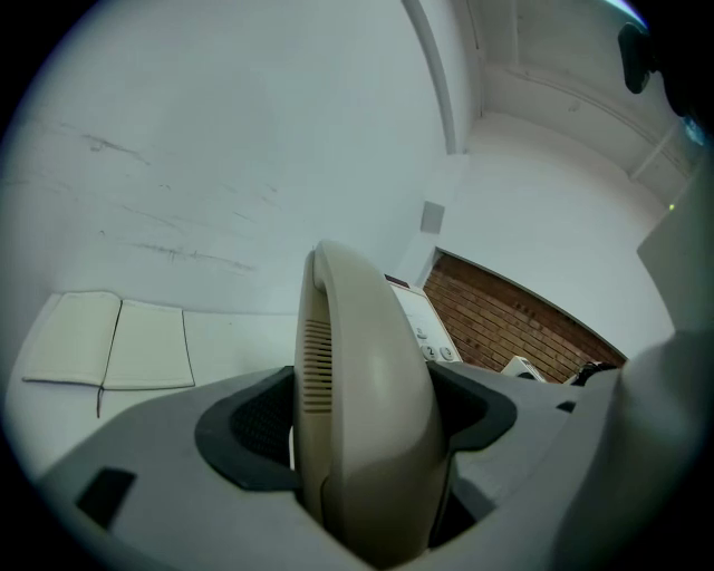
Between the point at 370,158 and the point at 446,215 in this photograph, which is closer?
the point at 370,158

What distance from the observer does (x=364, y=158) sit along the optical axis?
0.528 metres

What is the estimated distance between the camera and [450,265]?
51.20 inches

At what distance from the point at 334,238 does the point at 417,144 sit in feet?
2.351

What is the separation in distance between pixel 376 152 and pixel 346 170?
0.586 ft

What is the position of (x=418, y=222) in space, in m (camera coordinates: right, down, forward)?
(0.441, -0.460, 1.166)

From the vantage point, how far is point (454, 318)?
1226 mm

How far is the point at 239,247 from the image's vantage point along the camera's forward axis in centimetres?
36.3

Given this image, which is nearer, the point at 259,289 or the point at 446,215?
the point at 259,289

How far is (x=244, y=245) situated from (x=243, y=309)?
0.628 feet

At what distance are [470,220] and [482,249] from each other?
24.6 centimetres

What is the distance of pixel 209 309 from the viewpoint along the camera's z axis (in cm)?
35.3

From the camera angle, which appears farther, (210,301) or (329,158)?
(329,158)

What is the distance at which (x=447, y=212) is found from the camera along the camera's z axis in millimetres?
1121

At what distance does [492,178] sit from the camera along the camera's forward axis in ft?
3.373

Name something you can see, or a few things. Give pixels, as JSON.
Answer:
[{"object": "handset", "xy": [363, 413]}]

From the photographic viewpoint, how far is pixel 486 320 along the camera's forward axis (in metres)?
1.107

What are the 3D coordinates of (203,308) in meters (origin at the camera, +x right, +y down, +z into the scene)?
(-0.398, 0.061, 0.339)
